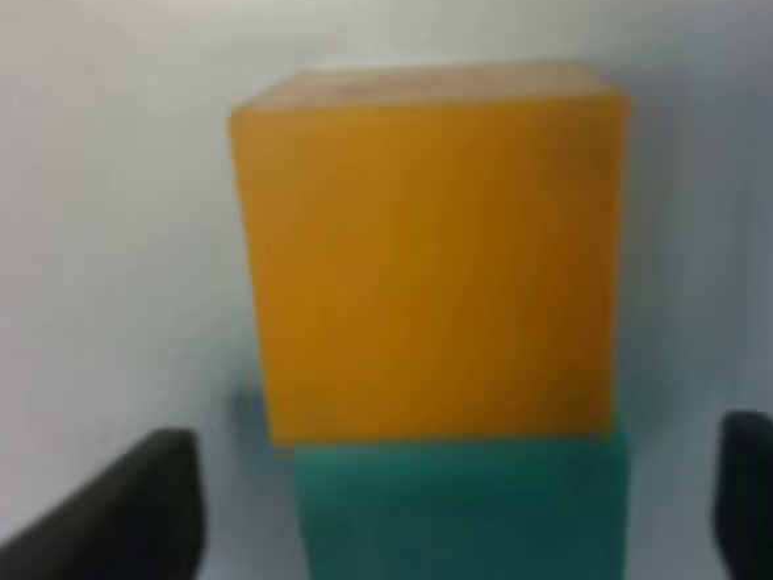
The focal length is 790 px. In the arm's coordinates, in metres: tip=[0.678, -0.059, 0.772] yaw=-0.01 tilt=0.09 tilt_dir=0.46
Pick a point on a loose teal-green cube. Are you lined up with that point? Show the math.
Loose teal-green cube: pixel (460, 508)
Spot straight below the gripper: (448, 472)
Gap right in the image: about -0.001 m
Gap up in the image: about 0.008 m (measured parallel to the ground, though from here the point appears below the landing spot)
Image right, in the arm's axes = (cos(yaw), sin(yaw)) = (cos(-0.01), sin(-0.01)) = (1.000, -0.010)
Image up, in the arm's axes = (-sin(yaw), cos(yaw)) = (0.010, 1.000)
Move = gap right * image right + gap up * image up = -0.001 * (1.000, -0.010) + 0.008 * (0.010, 1.000) = (-0.001, 0.008) m
New position = tip + move = (0.678, -0.059) + (-0.001, 0.008) = (0.677, -0.051) m
Distance to move = sqrt((-0.001)^2 + 0.008^2) = 0.008 m
Lined up (within 0.02 m)? 0.008 < 0.02, so yes
